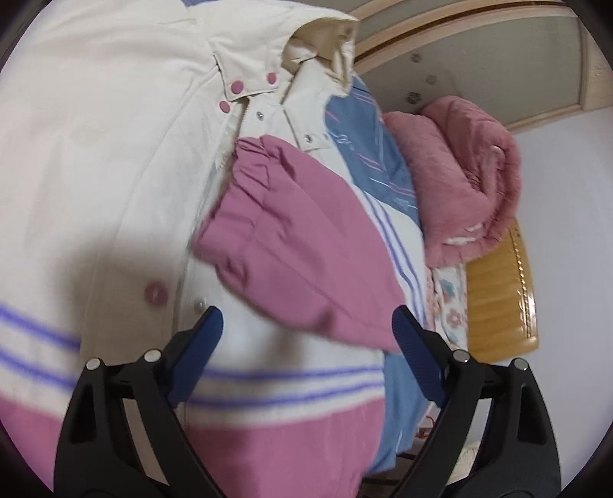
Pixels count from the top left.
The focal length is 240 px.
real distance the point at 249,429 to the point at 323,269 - 12 cm
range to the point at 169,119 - 14 cm
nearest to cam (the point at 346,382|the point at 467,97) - the point at 346,382
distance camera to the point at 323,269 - 14 cm
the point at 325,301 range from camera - 14 cm
